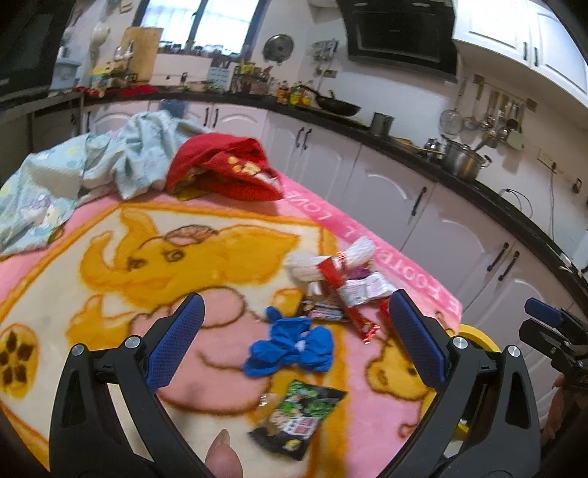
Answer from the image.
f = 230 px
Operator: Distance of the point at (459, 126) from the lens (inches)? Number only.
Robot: 37.5
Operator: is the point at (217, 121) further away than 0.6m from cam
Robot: yes
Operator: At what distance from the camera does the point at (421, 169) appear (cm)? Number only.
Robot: 75.4
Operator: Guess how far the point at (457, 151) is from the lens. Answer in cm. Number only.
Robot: 83.5
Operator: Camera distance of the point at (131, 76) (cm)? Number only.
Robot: 101.4
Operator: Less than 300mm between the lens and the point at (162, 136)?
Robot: no
